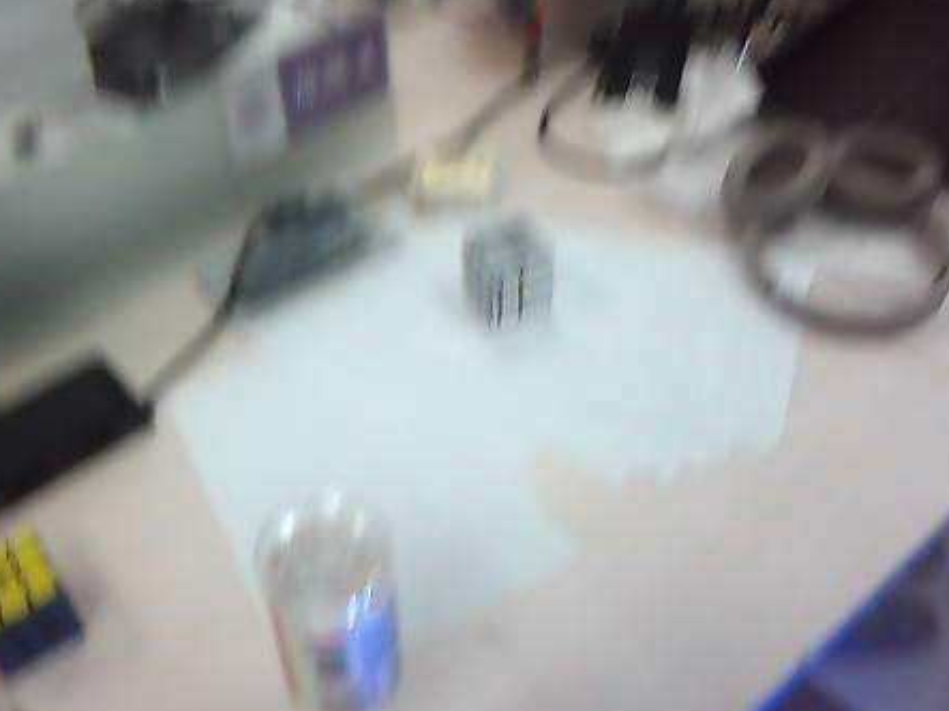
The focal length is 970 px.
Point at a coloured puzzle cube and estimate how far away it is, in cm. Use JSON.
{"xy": [16, 607], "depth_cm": 61.5}
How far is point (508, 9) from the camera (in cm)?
120.1
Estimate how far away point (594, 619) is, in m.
0.630
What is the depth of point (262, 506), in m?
0.723
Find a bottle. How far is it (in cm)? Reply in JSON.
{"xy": [320, 549], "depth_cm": 44.2}
